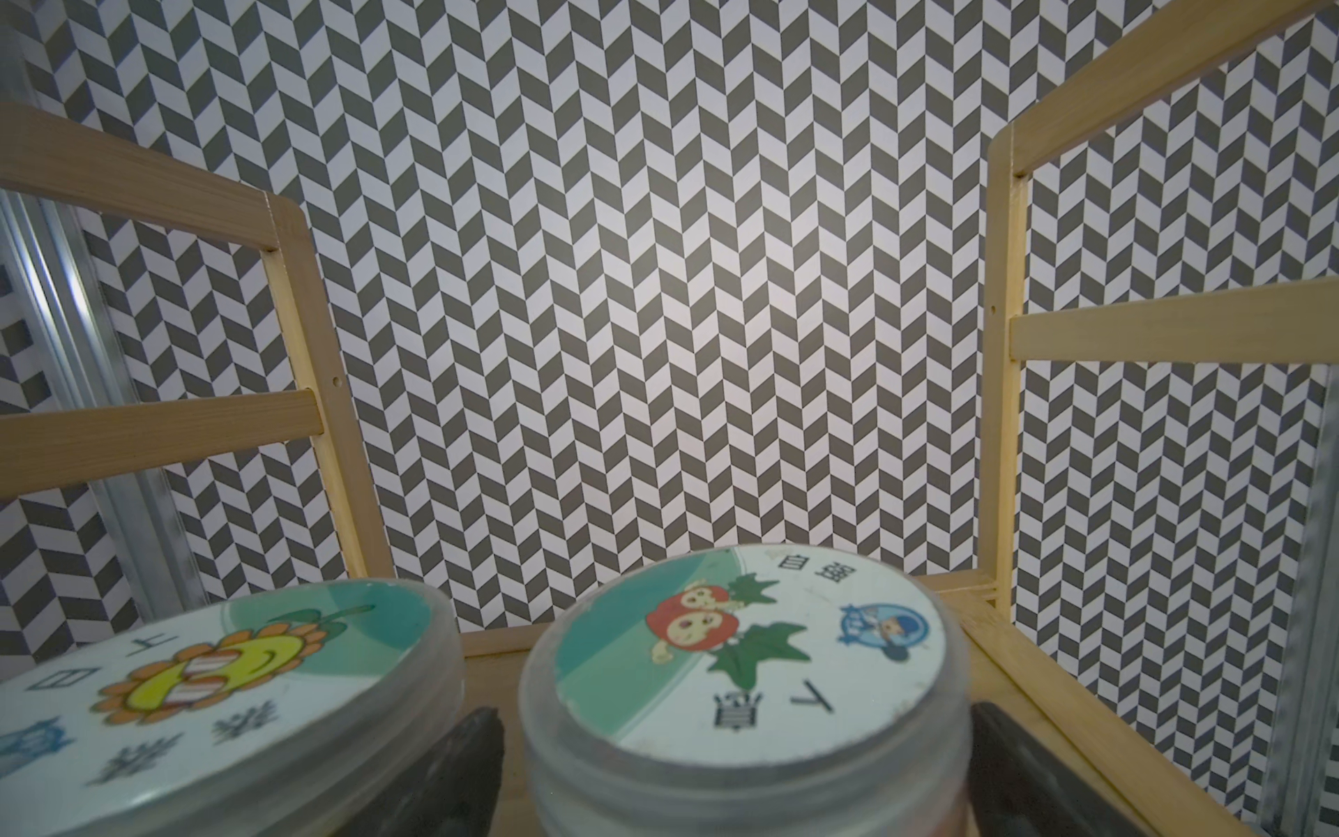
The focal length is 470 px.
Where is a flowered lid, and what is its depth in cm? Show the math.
Pixel: (746, 655)
Endpoints: (554, 663), (946, 648)
Size in pixels = sqrt((946 - 554)**2 + (663 - 648)**2) = 392 px
Physical size ~ 7.3 cm
Distance = focal length * physical size / size in pixels = 470 * 7.3 / 392 = 8.8 cm
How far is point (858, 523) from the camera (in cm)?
50.0
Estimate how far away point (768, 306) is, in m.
0.453
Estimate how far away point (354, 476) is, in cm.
23.9
